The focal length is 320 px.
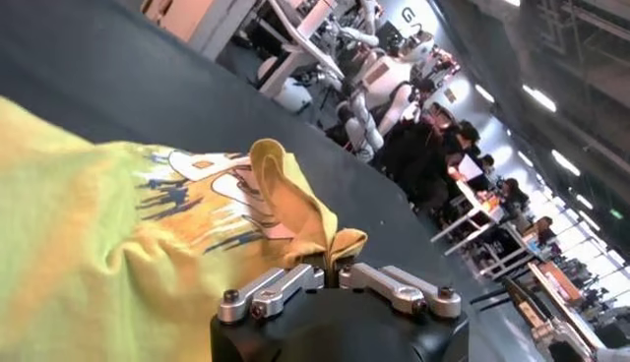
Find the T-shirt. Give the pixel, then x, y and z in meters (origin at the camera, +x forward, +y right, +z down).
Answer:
(212, 188), at (0.305, -0.098, 0.006)

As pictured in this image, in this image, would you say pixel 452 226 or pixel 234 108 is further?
pixel 452 226

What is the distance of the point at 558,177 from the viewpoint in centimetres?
490.9

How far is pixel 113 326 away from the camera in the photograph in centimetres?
18.1

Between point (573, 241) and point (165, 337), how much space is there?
219.68 inches

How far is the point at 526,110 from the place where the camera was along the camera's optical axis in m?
5.390

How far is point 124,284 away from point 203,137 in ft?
0.701

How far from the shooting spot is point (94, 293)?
7.17 inches

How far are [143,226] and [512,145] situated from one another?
623.0 centimetres

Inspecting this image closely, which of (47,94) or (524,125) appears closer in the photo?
(47,94)

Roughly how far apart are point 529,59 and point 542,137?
4.519ft

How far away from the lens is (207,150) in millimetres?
366

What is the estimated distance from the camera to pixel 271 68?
2.437 meters

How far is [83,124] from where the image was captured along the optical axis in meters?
0.263

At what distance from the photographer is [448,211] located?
4650 mm

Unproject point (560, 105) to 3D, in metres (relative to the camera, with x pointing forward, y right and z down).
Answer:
(5.047, 3.863, -1.200)

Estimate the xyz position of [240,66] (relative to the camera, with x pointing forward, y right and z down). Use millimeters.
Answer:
(3038, -704, -1087)
